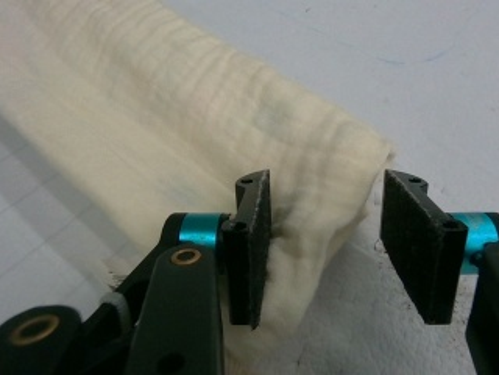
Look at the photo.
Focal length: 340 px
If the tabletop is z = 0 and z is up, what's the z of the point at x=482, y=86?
Measured up from the tabletop, the point at x=482, y=86 is at 0.0 centimetres.
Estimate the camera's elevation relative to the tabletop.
The lens's height over the tabletop is 10.4 centimetres.
